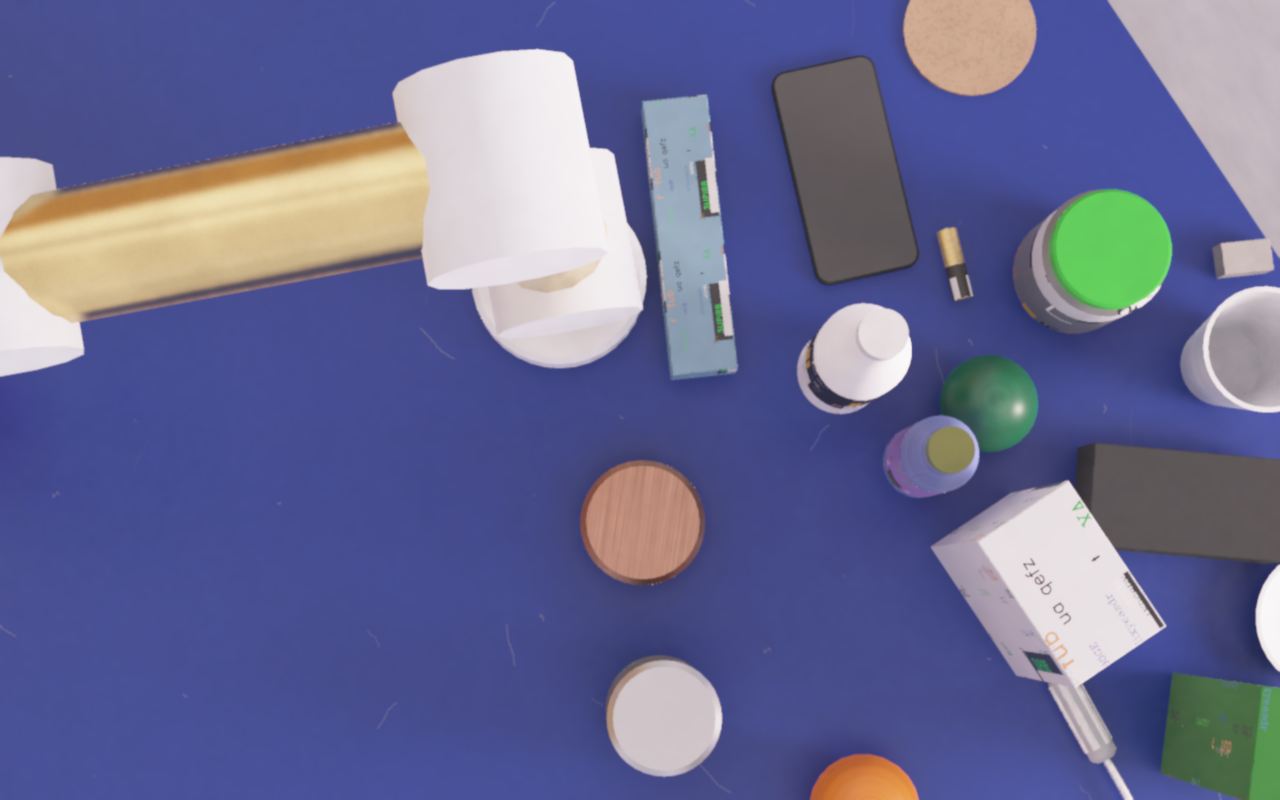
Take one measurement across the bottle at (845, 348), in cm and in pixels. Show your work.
True span ~ 5.8 cm
Opposite edges: (823, 325), (887, 390)
Span in the image = sqrt((887 - 823)**2 + (390 - 325)**2) = 91 px
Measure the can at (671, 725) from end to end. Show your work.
True span ~ 7.7 cm
Opposite edges: (619, 673), (704, 758)
Span in the image = sqrt((704 - 619)**2 + (758 - 673)**2) = 120 px
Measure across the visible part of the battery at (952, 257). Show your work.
True span ~ 5.1 cm
Opposite edges: (946, 228), (963, 299)
Span in the image = sqrt((963 - 946)**2 + (299 - 228)**2) = 73 px
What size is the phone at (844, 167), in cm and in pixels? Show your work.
True span ~ 15.5 cm
Opposite edges: (820, 64), (869, 276)
Span in the image = sqrt((869 - 820)**2 + (276 - 64)**2) = 218 px
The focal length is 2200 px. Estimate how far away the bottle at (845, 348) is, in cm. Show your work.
Depth = focal length * true span / span in the image = 2200 * 5.8 / 91 = 140.2 cm
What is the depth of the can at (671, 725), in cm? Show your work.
Depth = focal length * true span / span in the image = 2200 * 7.7 / 120 = 141.2 cm
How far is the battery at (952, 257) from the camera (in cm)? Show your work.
Depth = focal length * true span / span in the image = 2200 * 5.1 / 73 = 153.7 cm
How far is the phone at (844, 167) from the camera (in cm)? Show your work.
Depth = focal length * true span / span in the image = 2200 * 15.5 / 218 = 156.4 cm
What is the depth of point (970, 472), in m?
1.430
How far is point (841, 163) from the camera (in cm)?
154.4
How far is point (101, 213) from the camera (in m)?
1.105
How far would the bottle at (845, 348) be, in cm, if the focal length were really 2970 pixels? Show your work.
Depth = focal length * true span / span in the image = 2970 * 5.8 / 91 = 189.3 cm
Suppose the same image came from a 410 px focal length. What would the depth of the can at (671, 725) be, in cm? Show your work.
Depth = focal length * true span / span in the image = 410 * 7.7 / 120 = 26.3 cm
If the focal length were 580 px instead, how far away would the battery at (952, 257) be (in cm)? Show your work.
Depth = focal length * true span / span in the image = 580 * 5.1 / 73 = 40.5 cm
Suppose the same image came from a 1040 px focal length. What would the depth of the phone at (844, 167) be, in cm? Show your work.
Depth = focal length * true span / span in the image = 1040 * 15.5 / 218 = 73.9 cm
